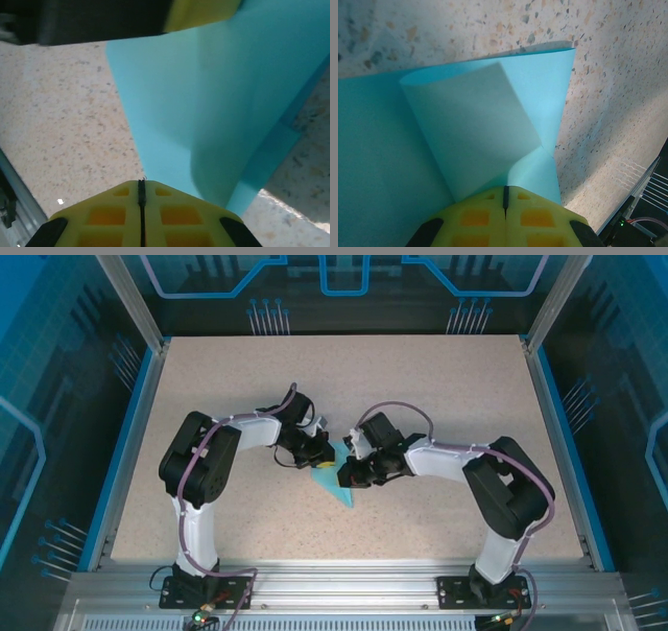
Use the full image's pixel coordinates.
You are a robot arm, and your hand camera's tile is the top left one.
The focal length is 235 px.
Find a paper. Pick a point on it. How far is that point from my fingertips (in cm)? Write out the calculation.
Where the fingertips would meet: at (142, 192), depth ~ 9.3 cm
Paper: at (186, 109), depth ~ 11.4 cm
Forward = object depth - fingertip depth = 11.4 - 9.3 = 2.1 cm
Right of the fingertips ~ 2.2 cm
Down from the fingertips ~ -3.3 cm
Straight-line distance = sqrt(forward**2 + right**2 + down**2) = sqrt(2.1**2 + 2.2**2 + (-3.3)**2) = 4.5 cm
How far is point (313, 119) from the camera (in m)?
0.08
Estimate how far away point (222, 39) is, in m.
0.10
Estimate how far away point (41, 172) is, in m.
0.24
